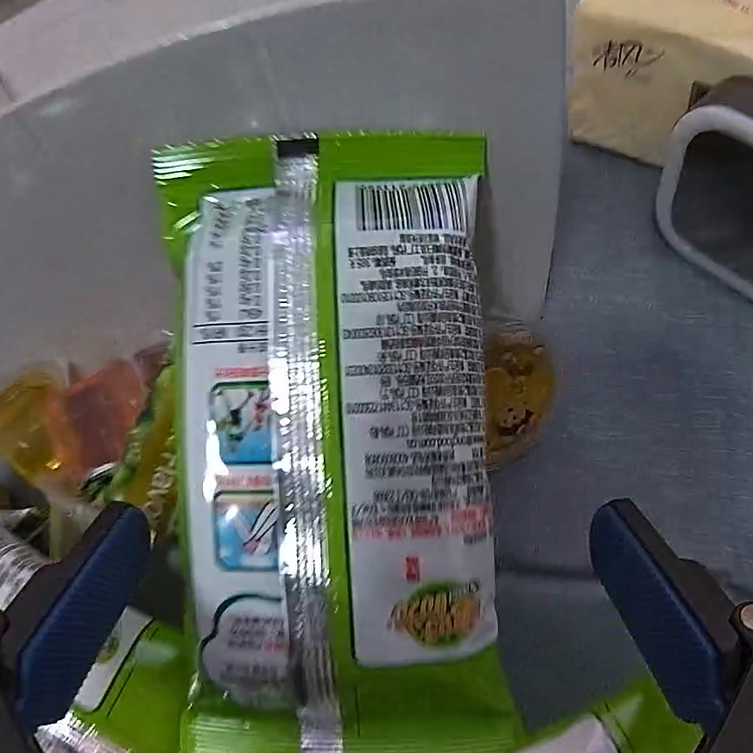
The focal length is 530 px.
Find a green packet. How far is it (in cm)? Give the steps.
Location: (333, 487)
Endpoints: (177, 461), (484, 446)
Size in the image = √((484 - 177)² + (461 - 446)²) = 307 px
True size ≈ 6.3 cm
Depth = focal length · true size / size in the image = 530 · 6.3 / 307 = 10.9 cm
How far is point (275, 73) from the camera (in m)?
0.10
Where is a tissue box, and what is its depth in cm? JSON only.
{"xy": [650, 42], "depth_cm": 16.6}
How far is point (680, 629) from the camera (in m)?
0.07
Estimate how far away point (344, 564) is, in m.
0.10
